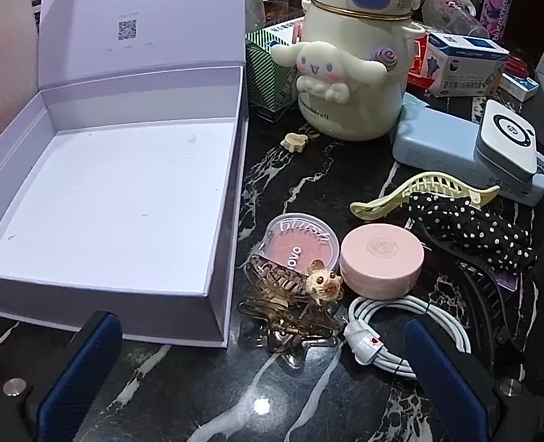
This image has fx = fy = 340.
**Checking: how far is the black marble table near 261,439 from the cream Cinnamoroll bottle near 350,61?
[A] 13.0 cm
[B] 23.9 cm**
[B] 23.9 cm

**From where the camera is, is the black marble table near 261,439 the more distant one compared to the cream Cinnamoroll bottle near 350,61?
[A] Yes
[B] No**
[B] No

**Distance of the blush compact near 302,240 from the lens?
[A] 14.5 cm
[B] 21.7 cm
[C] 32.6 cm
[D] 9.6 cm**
[B] 21.7 cm

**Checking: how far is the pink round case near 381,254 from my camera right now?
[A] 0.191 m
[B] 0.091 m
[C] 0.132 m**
[A] 0.191 m

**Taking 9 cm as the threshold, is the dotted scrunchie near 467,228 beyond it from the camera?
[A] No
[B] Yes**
[B] Yes

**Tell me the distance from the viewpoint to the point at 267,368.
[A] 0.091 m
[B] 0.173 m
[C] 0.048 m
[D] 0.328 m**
[B] 0.173 m

